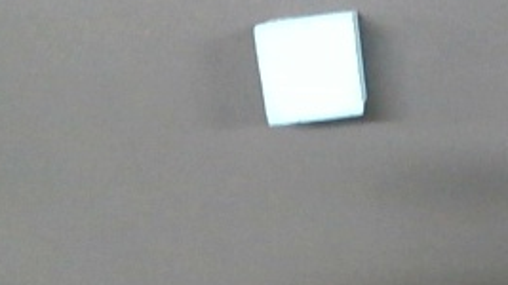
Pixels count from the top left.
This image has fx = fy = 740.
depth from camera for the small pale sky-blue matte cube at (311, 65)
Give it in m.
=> 0.465 m
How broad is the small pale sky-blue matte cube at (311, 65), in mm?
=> 65 mm
